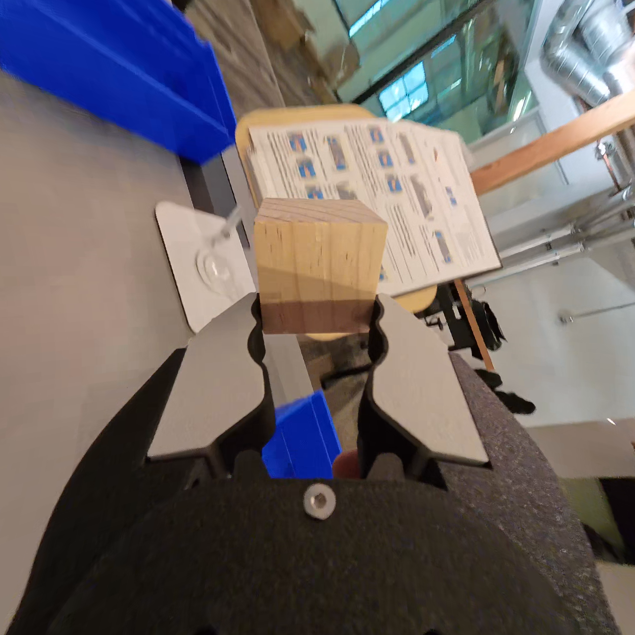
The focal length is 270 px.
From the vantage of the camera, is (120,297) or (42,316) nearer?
(42,316)

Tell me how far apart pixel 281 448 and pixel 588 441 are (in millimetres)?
6731

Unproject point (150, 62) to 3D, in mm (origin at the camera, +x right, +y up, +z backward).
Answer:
(-307, 469, -490)

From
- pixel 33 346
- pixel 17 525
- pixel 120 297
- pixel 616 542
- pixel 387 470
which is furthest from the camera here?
pixel 616 542

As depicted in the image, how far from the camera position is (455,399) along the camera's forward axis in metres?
0.07

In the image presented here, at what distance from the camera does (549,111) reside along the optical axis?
291.7 cm

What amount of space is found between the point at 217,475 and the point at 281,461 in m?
0.45

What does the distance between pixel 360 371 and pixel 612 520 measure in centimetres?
629.1

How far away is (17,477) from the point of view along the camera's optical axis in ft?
0.72

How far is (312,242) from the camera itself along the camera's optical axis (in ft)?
0.33

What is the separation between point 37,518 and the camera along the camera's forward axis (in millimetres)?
220

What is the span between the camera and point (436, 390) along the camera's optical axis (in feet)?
0.25

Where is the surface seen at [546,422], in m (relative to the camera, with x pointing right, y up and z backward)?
(3.185, -1.456, -3.705)

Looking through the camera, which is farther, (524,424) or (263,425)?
(524,424)

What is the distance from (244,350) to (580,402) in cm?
499.6

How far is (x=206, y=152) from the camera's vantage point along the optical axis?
49.0cm

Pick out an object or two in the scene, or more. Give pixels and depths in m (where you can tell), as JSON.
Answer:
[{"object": "blue bin", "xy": [103, 68], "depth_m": 0.317}, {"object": "large light wooden cube", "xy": [319, 261], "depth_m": 0.104}, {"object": "clear stand", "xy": [202, 261]}, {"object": "printed sheet", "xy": [360, 192], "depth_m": 0.400}]

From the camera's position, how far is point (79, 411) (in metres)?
0.26
